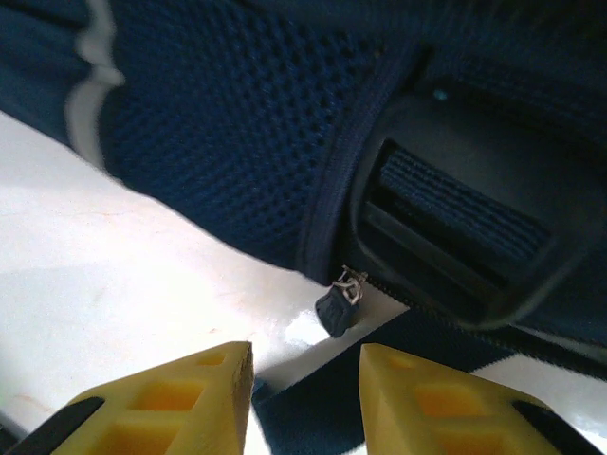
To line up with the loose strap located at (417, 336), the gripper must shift right.
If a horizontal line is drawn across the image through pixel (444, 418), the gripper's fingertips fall above it.
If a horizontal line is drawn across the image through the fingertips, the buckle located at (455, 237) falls above it.
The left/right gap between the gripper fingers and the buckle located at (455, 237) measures 0.9 in to the right.
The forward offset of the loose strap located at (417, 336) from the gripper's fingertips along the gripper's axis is 0.7 in.
